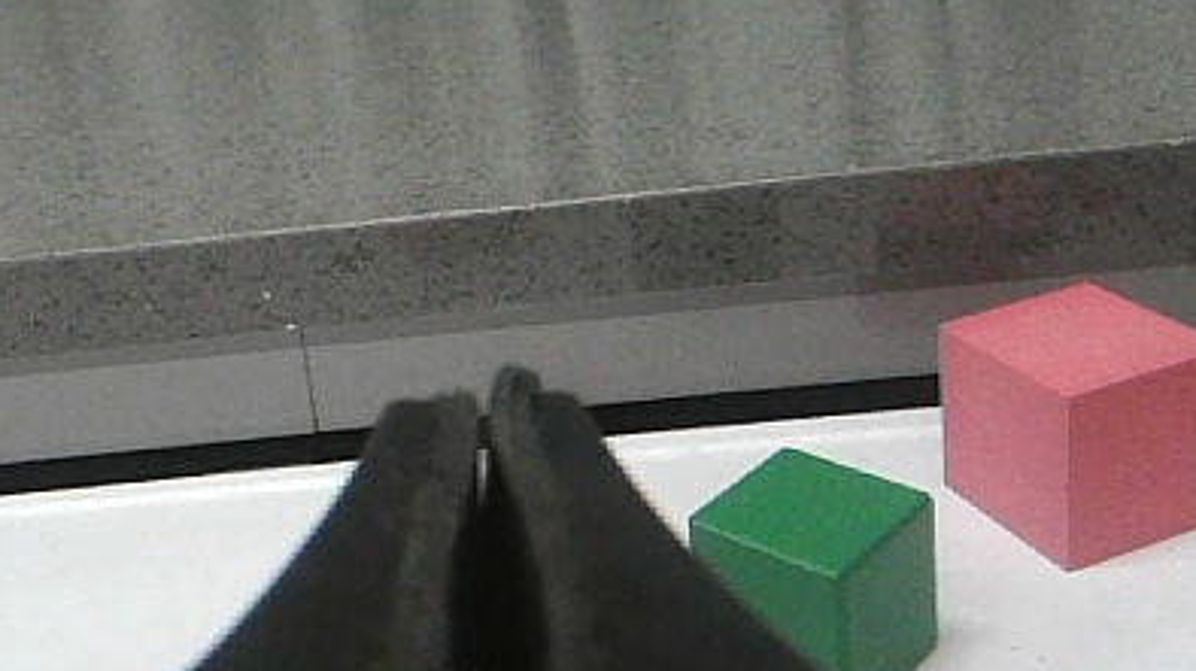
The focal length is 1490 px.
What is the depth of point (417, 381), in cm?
57.8
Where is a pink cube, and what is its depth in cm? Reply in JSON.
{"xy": [1088, 405], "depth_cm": 44.4}
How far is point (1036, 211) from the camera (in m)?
0.534
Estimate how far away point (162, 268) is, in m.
0.553
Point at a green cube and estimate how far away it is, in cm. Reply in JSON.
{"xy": [818, 541], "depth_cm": 40.4}
